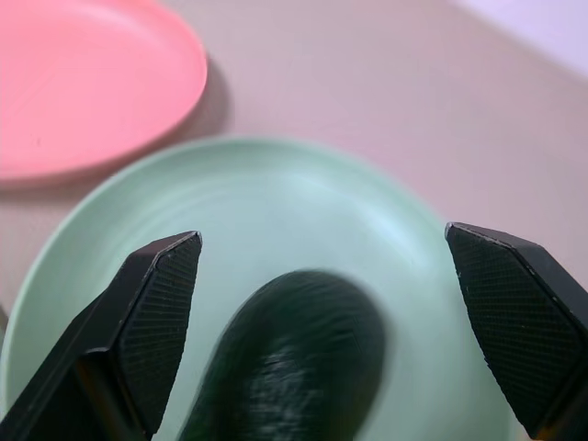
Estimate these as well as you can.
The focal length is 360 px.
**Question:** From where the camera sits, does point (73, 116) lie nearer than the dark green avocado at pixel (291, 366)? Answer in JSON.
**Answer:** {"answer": false}

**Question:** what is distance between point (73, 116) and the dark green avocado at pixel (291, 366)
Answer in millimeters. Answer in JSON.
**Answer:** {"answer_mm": 189}

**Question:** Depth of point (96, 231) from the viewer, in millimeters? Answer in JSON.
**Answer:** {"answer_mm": 147}

